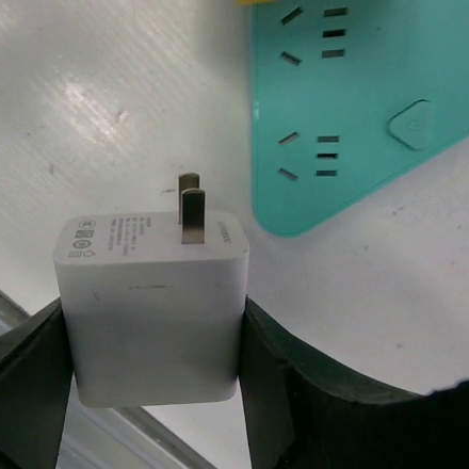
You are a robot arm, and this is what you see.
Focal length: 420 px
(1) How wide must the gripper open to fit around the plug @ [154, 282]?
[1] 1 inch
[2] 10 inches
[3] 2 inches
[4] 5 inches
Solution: [3] 2 inches
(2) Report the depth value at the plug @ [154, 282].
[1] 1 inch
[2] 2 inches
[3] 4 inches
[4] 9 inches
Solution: [3] 4 inches
